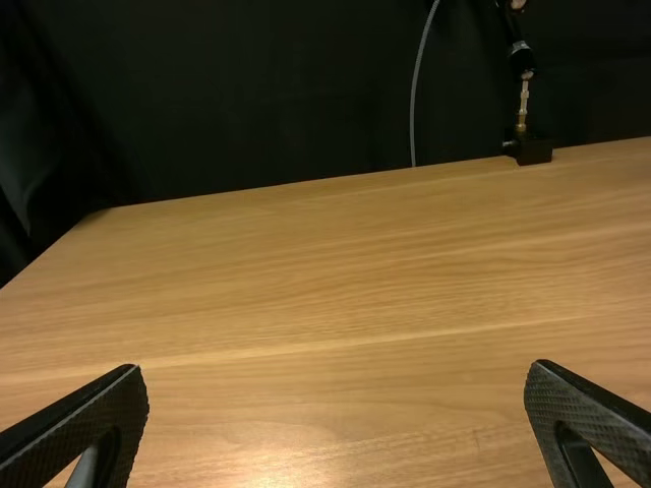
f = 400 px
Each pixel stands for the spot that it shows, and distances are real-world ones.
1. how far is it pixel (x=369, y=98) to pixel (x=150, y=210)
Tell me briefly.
Roughly 38.6cm in a straight line.
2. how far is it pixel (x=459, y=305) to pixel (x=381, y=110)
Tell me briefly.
Roughly 41.5cm in a straight line.
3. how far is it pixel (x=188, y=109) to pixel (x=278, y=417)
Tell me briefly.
Roughly 53.6cm in a straight line.
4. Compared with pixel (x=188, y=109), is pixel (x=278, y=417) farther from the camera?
Nope.
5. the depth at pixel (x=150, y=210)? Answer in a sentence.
That's 60.4cm.
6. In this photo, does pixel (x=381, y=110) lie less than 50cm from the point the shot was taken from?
Nope.
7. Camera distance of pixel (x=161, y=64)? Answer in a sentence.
Its depth is about 60.3cm.
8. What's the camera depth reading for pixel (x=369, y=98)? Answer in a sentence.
I'd estimate 63.8cm.
